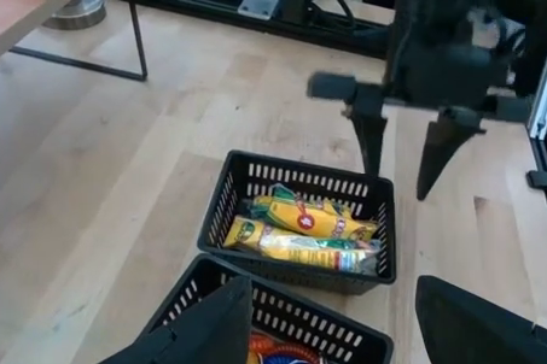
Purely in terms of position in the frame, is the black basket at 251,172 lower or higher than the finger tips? higher
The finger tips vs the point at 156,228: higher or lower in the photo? lower
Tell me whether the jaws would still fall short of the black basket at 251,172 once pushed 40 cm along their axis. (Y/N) N
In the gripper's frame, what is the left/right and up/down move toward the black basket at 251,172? 5.4 cm to the left / 2.9 cm down
